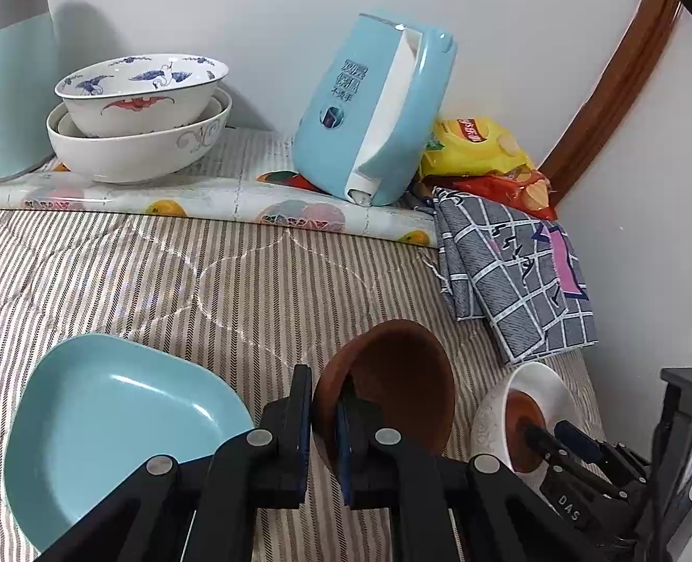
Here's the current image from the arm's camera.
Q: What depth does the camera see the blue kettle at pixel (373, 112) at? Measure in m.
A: That's 0.266 m.
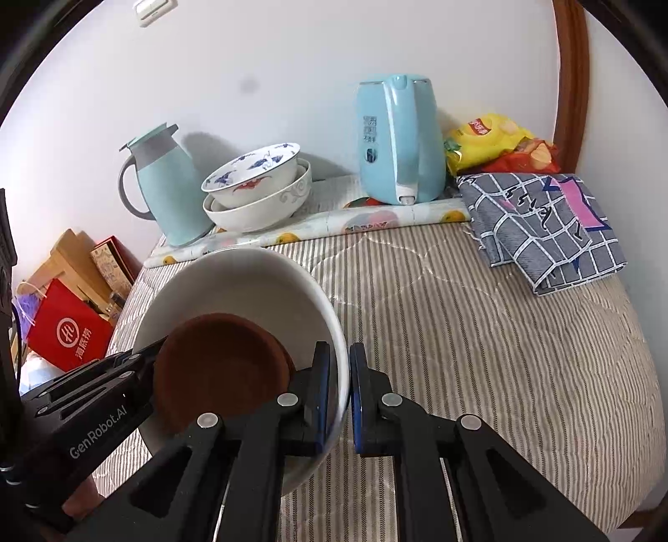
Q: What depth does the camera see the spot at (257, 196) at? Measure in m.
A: That's 0.348 m.
